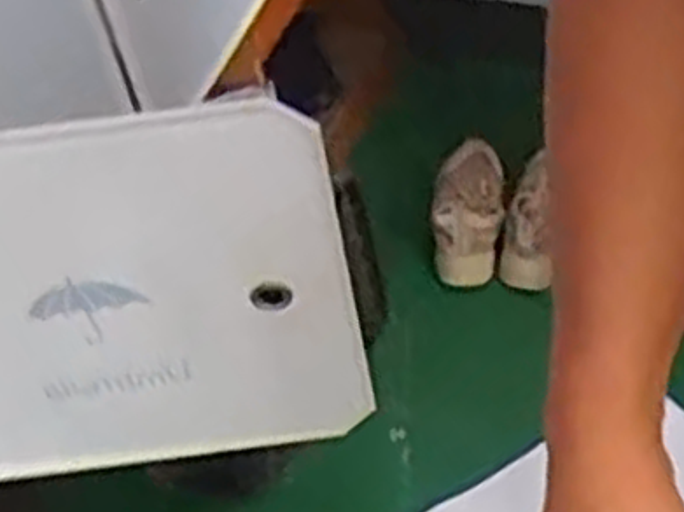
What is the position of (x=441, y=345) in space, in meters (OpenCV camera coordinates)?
(0.145, 0.130, 1.730)

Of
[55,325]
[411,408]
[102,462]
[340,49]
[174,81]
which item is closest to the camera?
[55,325]

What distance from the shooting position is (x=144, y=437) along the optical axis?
3.112 ft

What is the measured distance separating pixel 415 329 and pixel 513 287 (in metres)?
0.16

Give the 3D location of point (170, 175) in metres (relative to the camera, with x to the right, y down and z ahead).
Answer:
(-0.107, -0.051, 0.761)

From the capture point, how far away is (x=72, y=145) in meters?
0.73

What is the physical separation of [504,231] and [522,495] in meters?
0.41

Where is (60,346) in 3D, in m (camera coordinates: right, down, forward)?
(-0.199, 0.064, 0.876)

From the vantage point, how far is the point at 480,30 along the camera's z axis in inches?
84.25

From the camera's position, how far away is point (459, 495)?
4.849 ft

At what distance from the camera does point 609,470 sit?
18.00 inches

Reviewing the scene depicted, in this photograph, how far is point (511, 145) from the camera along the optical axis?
2.27 meters

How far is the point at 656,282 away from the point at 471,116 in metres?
1.75

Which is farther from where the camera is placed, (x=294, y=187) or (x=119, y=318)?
(x=119, y=318)

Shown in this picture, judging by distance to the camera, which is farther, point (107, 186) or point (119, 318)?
point (119, 318)

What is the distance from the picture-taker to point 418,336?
172.4 cm

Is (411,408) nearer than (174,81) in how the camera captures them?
No

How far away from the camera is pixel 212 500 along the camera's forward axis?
158.7 cm

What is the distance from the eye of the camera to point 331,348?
0.89 m

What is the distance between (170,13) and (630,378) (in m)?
0.86

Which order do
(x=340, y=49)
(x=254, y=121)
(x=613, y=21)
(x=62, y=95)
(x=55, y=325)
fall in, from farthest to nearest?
(x=340, y=49), (x=62, y=95), (x=55, y=325), (x=254, y=121), (x=613, y=21)

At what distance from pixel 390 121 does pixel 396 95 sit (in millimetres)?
47

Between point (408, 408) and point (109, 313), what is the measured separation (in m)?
0.89
